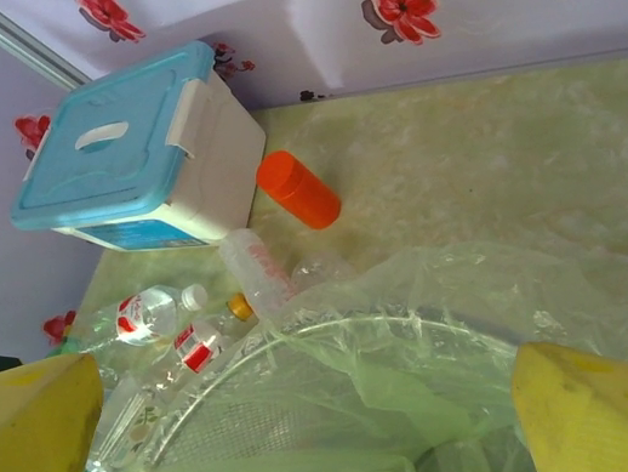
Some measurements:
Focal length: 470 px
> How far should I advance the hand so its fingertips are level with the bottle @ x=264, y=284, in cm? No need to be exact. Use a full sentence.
For the fingertips to be even with the bottle @ x=264, y=284, the arm must advance 37cm.
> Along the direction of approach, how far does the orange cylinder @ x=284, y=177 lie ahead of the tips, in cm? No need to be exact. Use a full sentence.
Only counting the approach direction, the orange cylinder @ x=284, y=177 is forward of the fingertip plane by 40cm.
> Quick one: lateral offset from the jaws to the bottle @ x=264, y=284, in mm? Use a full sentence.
With respect to the gripper tips, the lateral displacement of the bottle @ x=264, y=284 is 38mm left.
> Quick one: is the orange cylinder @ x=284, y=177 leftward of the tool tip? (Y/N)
Y
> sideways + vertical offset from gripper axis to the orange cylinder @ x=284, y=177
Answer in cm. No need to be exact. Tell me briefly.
It's 2cm left and 13cm down.
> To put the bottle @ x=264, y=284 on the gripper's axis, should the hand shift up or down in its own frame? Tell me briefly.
It's down in the gripper's frame.
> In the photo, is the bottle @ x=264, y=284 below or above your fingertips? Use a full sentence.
In the photo, the bottle @ x=264, y=284 is above the fingertips.
